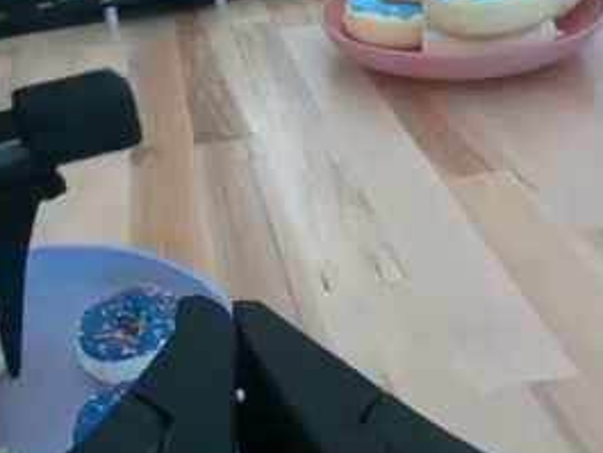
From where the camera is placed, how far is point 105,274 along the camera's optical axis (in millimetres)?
337

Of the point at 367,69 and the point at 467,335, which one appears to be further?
the point at 367,69

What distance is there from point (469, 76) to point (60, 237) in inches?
10.88

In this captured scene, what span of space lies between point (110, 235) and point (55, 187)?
171 mm

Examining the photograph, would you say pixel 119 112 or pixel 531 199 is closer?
pixel 119 112

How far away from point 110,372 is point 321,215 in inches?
6.24

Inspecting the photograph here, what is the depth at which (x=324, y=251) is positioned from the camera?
37.7cm

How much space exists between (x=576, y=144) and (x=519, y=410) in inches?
8.03

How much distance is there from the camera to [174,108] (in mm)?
524

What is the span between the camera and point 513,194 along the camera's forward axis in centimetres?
40.9

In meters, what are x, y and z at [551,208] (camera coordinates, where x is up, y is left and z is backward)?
(0.010, -0.121, -0.397)

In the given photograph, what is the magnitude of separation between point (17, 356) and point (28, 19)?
0.519m

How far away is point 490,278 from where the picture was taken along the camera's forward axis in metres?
0.354

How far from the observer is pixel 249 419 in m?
0.088

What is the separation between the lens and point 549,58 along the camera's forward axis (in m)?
0.500

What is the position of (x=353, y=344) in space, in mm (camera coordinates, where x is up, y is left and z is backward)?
(-49, -20, -322)

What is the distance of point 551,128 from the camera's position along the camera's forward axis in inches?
18.21

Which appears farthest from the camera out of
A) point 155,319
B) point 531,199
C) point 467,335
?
point 531,199

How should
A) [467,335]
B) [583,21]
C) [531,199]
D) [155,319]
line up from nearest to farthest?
[155,319], [467,335], [531,199], [583,21]

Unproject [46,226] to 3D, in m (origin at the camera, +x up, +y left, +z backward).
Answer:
(0.000, 0.145, -0.406)

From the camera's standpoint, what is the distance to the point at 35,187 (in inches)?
8.92

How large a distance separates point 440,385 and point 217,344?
0.744 ft

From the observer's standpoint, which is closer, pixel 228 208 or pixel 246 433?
pixel 246 433
